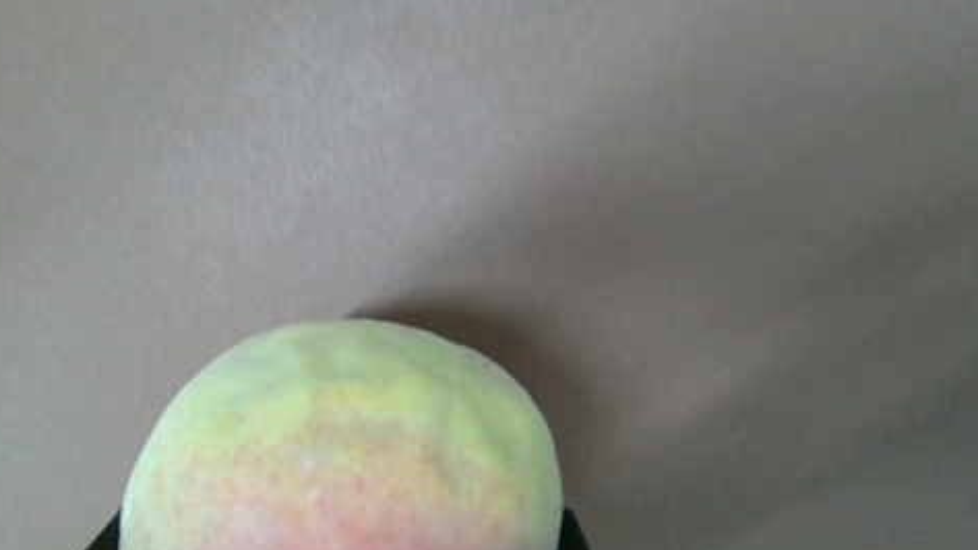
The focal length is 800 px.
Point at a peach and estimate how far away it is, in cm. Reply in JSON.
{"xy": [342, 530], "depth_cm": 10.7}
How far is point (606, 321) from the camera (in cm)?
15.7
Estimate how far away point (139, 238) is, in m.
0.18
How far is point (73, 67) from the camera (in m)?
0.18
